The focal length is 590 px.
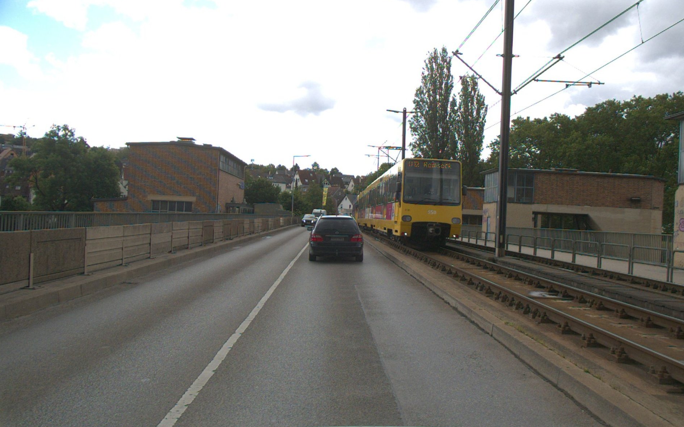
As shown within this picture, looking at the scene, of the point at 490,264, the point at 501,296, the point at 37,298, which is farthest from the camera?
the point at 490,264

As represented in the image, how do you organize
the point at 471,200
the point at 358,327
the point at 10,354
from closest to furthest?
the point at 10,354 → the point at 358,327 → the point at 471,200

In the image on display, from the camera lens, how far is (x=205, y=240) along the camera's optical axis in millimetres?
22566

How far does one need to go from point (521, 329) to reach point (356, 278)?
7499 millimetres

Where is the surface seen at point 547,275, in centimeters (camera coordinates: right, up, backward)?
(504, -145, -1433)

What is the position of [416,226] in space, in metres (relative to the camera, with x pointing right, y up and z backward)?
(3.02, -0.49, -23.88)

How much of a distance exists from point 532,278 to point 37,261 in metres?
10.2

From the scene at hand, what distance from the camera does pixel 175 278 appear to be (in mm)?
13725

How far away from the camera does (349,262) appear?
19.3m

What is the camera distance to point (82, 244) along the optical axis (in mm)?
11454

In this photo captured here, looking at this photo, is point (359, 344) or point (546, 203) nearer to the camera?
point (359, 344)

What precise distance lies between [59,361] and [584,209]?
4431 cm

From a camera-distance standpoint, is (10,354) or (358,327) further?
(358,327)

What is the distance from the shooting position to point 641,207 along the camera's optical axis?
1768 inches

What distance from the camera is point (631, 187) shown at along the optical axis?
44858 mm

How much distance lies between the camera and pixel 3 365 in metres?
5.92

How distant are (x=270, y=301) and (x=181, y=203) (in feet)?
213

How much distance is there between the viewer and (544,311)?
8706 millimetres

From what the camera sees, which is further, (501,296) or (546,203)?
(546,203)

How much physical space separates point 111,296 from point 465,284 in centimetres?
734

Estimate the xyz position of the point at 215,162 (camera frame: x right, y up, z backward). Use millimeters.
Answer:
(-15544, 5986, -72236)

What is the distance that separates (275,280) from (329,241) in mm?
4116

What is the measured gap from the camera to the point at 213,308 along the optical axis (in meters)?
9.66
